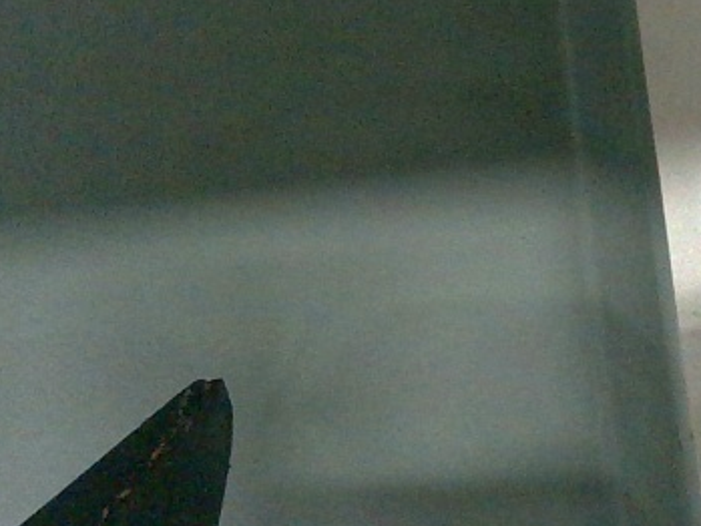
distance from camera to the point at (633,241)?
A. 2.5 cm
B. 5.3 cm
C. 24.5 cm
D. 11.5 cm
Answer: D
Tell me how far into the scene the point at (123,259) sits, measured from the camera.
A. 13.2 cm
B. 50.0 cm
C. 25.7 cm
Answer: A
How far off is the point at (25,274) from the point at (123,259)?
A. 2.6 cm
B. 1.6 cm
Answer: B
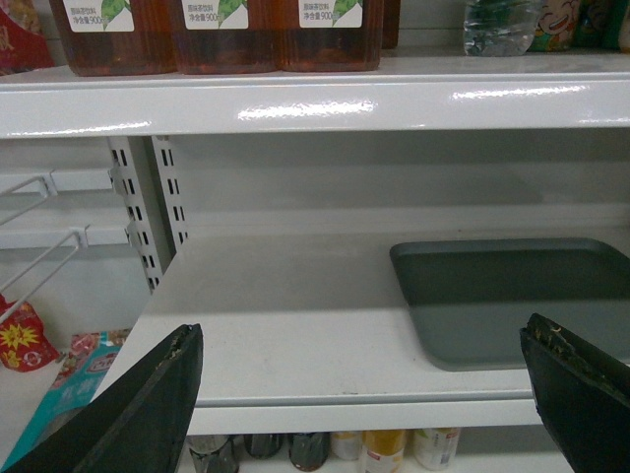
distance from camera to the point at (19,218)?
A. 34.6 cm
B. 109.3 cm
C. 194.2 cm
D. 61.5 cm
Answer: D
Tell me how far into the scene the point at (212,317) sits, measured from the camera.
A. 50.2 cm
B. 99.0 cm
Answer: A
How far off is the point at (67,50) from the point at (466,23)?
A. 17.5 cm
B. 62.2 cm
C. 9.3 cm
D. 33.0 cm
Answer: D
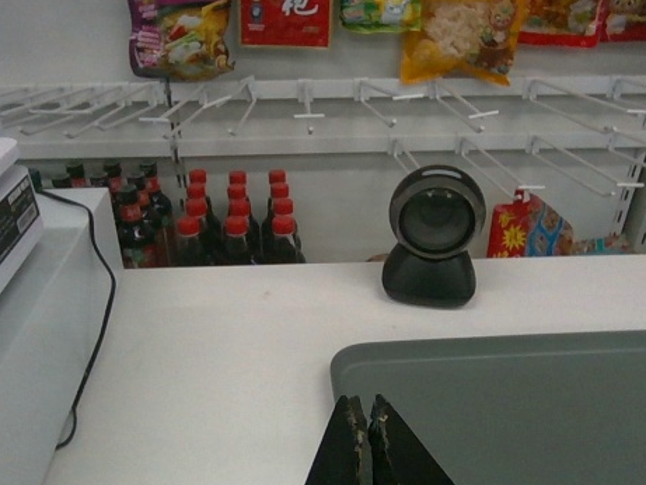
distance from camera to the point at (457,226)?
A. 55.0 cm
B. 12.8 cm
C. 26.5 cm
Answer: A
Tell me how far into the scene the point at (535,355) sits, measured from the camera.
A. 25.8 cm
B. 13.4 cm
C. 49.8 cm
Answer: C
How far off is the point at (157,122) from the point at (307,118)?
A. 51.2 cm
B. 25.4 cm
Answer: B
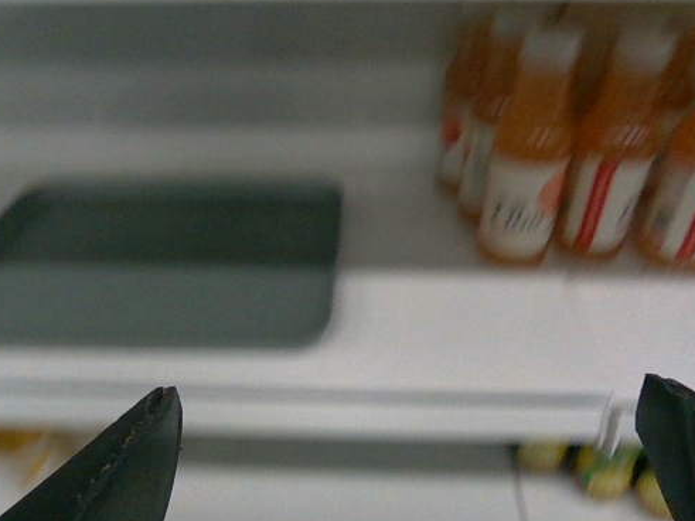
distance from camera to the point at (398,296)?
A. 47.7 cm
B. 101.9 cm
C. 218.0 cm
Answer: A
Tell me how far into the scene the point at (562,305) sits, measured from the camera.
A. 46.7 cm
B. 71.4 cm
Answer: A
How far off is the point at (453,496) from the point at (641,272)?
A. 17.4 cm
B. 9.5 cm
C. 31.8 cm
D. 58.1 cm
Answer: C
